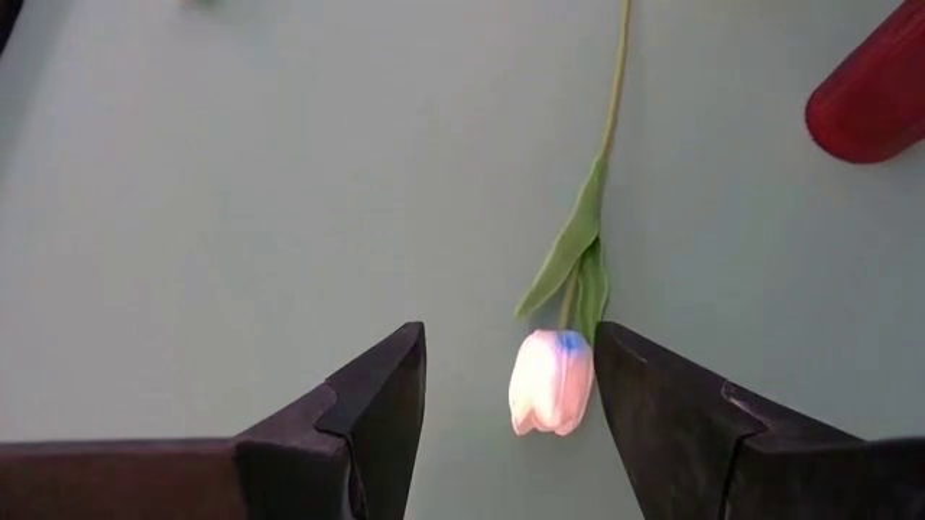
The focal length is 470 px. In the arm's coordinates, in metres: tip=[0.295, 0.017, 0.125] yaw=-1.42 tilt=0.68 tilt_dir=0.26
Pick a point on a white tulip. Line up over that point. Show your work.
White tulip: pixel (551, 382)
Where the gripper would land: (510, 382)
Gap right in the image ≈ 0.017 m
Gap up in the image ≈ -0.001 m
Image right, in the arm's axes = (cos(yaw), sin(yaw)) = (cos(-1.42), sin(-1.42)) = (0.150, -0.989)
Image up, in the arm's axes = (-sin(yaw), cos(yaw)) = (0.989, 0.150)
Move = gap right × image right + gap up × image up = 0.017 × (0.150, -0.989) + (-0.001) × (0.989, 0.150) = (0.002, -0.017) m
New position = tip + move = (0.295, 0.017) + (0.002, -0.017) = (0.297, 0.000) m
Distance to move = √(0.002² + (-0.017)²) = 0.017 m
Already lined up (within 0.02 m)? 0.017 < 0.02, so yes
